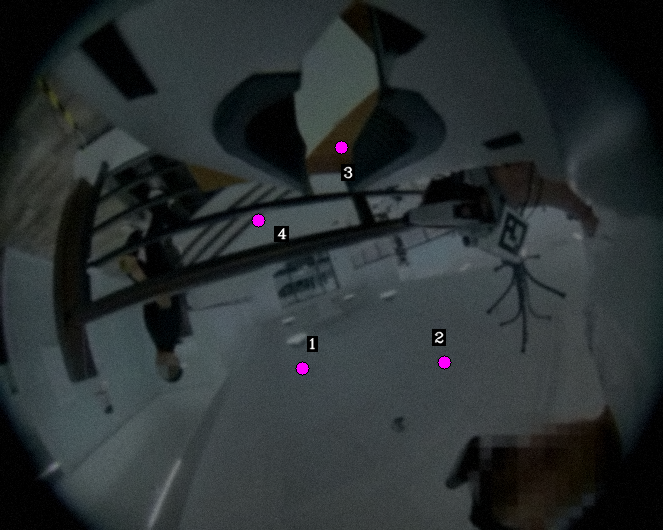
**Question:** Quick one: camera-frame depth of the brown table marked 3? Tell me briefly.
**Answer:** Looks like 49 cm.

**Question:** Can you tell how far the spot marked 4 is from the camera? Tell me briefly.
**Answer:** 191 cm.

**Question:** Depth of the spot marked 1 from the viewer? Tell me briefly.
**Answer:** Estimated at 415 cm.

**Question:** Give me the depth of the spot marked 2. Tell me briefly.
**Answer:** Looks like 251 cm.

